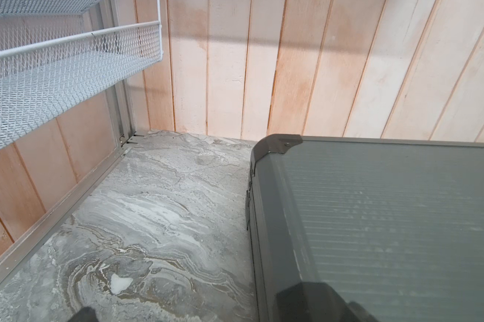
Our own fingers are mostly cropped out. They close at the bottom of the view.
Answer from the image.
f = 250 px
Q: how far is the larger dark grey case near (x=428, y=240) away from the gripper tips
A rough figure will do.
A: 14 cm from the fingertips.
